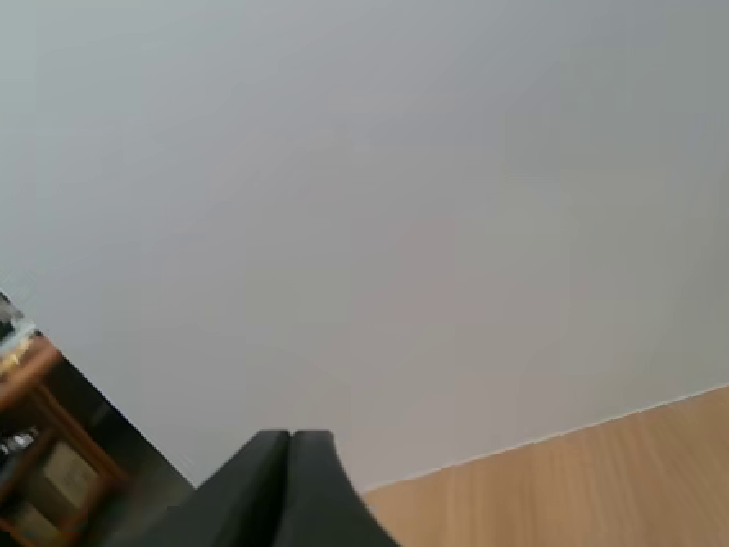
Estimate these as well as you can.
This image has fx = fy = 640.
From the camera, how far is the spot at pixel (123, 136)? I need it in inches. 17.5 in
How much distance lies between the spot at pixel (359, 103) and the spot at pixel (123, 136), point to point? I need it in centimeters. 16.7 cm
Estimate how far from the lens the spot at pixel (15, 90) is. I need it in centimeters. 43.3 cm
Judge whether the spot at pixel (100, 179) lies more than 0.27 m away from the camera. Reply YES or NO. YES
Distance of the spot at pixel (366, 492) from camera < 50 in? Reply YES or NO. YES
